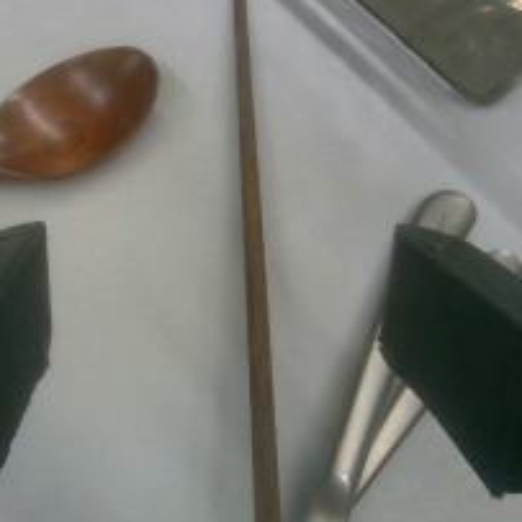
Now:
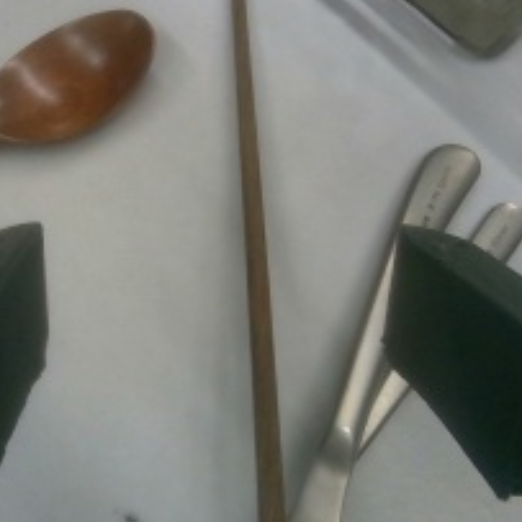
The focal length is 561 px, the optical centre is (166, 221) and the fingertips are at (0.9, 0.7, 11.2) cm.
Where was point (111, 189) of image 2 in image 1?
[112, 225]
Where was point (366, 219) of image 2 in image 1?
[365, 264]
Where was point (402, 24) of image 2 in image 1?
[402, 68]
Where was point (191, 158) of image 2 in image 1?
[193, 196]
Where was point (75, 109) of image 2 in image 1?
[78, 145]
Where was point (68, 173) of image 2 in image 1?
[70, 209]
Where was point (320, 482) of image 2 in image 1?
out of view
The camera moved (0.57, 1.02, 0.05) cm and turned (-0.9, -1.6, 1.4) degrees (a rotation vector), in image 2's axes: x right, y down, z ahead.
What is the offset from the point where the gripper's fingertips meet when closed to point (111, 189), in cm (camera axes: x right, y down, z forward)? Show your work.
In image 1: (112, 225)
Lens distortion: small
With the camera's turn undone = (112, 225) rotated by (0.9, 1.6, -1.4) degrees = (128, 217)
Disparity in y = 217 - 189 = 28 px
Pixels from centre = 217 - 221 = -4 px
Depth = (focal length * move down - pixels from centre * move ahead) / disparity = (561 * 1.02 - (-4) * 0.05) / 28 = (572.22 - (-0.2)) / 28 = 572.42 / 28 = 20.4 cm
Right of the camera = (x - centre x) * depth / focal length = (111 - 166) * 20.4 / 561 = -2.0 cm
Down from the camera = (y - centre y) * depth / focal length = (189 - 221) * 20.4 / 561 = -1.2 cm
From the fingertips = (right, down, depth) - fingertips = (-2.0, -1.2, 20.4) - (0.9, 0.7, 11.2) = (-2.9, -1.9, 9.2) cm
Would closing now pinch that exact spot? no
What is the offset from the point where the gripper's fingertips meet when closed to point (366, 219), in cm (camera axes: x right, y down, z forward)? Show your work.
In image 1: (365, 264)
Lens distortion: small
With the camera's turn undone = (365, 264) rotated by (0.9, 1.6, -1.4) degrees = (384, 250)
Disparity in y = 250 - 219 = 31 px
Pixels from centre = 250 - 221 = 29 px
Depth = (focal length * move down - pixels from centre * move ahead) / disparity = (561 * 1.02 - 29 * 0.05) / 31 = (572.22 - 1.45) / 31 = 570.77 / 31 = 18.4 cm
Right of the camera = (x - centre x) * depth / focal length = (366 - 166) * 18.4 / 561 = 6.6 cm
Down from the camera = (y - centre y) * depth / focal length = (219 - 221) * 18.4 / 561 = -0.1 cm
From the fingertips = (right, down, depth) - fingertips = (6.6, -0.1, 18.4) - (0.9, 0.7, 11.2) = (5.7, -0.8, 7.2) cm
Would closing now pinch that exact spot? no
